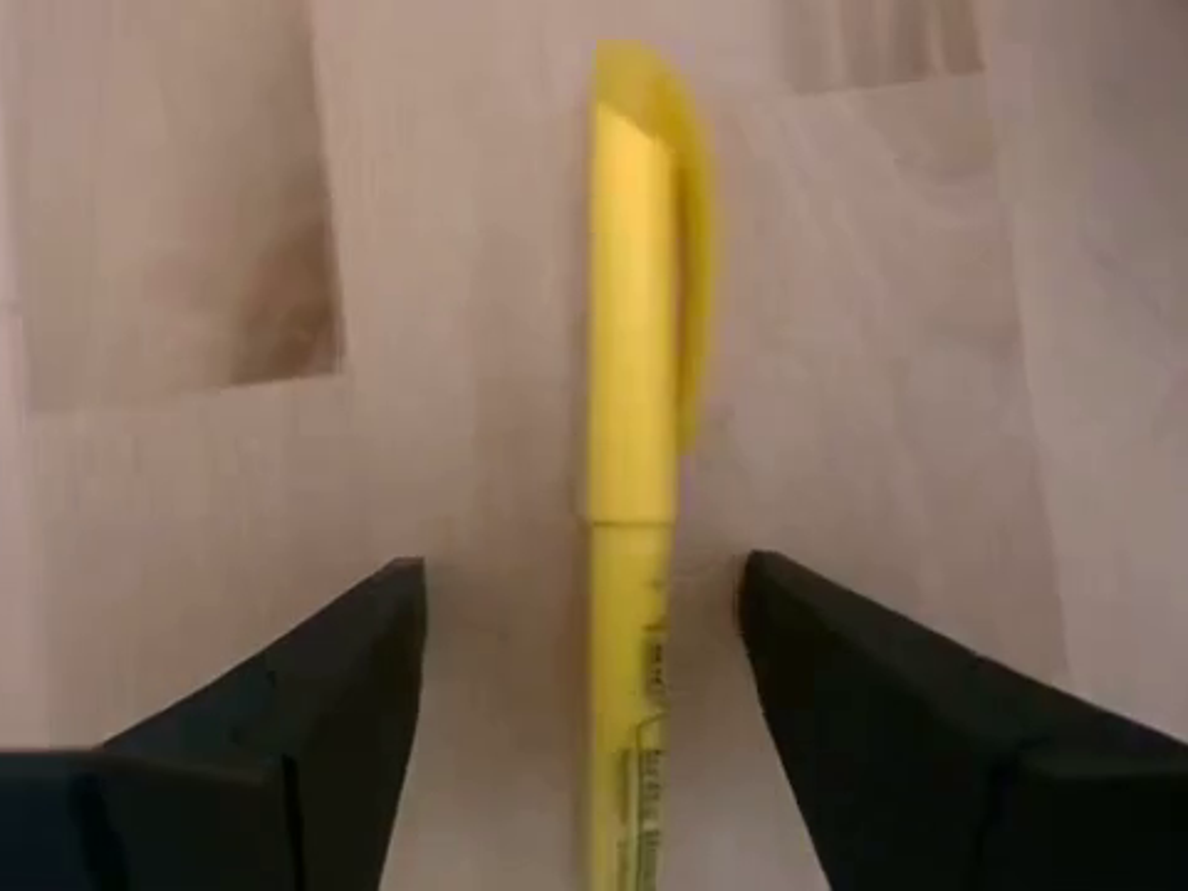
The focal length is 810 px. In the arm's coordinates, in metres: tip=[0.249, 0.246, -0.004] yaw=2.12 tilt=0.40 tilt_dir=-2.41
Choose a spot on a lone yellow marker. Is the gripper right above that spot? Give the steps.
Lone yellow marker: pixel (634, 446)
Spot straight below the gripper: (578, 584)
Offset right in the image ≈ 0.007 m
Offset up in the image ≈ 0.018 m
Image right, in the arm's axes = (cos(yaw), sin(yaw)) = (cos(2.12), sin(2.12)) = (-0.522, 0.853)
Image up, in the arm's axes = (-sin(yaw), cos(yaw)) = (-0.853, -0.522)
Move = offset right × image right + offset up × image up = 0.007 × (-0.522, 0.853) + 0.018 × (-0.853, -0.522) = (-0.019, -0.003) m
New position = tip + move = (0.249, 0.246) + (-0.019, -0.003) = (0.230, 0.243) m
Length of the move = √((-0.019)² + (-0.003)²) = 0.019 m
Lined up (within 0.02 m)? 0.019 < 0.02, so yes
